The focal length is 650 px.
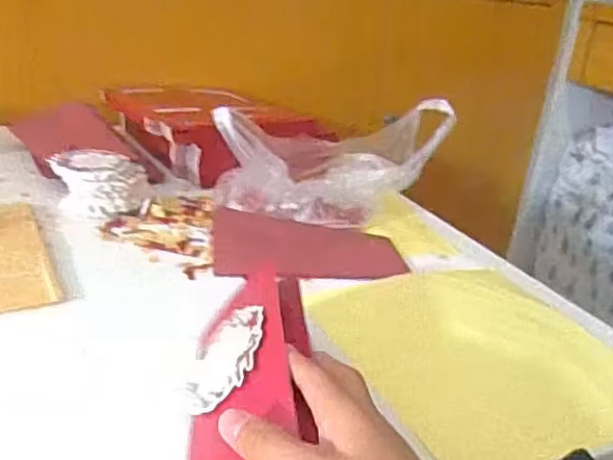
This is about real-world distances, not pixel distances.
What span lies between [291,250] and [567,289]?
0.993 metres

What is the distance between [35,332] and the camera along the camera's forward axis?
0.450 m

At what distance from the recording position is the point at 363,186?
2.097ft

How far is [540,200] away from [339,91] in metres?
0.513

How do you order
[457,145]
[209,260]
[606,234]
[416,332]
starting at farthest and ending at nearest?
[457,145] > [606,234] > [209,260] > [416,332]

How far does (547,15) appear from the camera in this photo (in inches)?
52.78

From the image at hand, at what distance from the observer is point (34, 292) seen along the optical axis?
1.627ft

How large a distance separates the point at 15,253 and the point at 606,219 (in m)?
1.171

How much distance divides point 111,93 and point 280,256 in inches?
17.07

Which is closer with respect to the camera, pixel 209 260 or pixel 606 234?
pixel 209 260

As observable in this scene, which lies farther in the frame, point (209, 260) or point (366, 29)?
point (366, 29)

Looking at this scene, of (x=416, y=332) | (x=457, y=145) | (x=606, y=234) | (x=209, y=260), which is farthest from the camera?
(x=457, y=145)

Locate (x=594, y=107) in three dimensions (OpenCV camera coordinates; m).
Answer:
(0.609, -0.258, 1.364)

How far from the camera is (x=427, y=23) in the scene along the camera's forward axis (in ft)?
4.588

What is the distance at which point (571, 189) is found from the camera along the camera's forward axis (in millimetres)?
1386

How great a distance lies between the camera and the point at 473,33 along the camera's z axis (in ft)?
4.568

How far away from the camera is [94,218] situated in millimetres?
620

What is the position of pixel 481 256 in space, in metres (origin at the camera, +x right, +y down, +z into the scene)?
(0.175, 0.027, 0.647)

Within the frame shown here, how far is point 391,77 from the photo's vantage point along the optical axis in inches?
57.27

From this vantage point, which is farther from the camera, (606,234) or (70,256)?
(606,234)

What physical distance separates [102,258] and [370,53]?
102.3 centimetres

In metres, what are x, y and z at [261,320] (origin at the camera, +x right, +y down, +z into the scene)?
(-0.026, 0.052, 0.377)

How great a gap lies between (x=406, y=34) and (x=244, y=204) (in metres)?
0.905
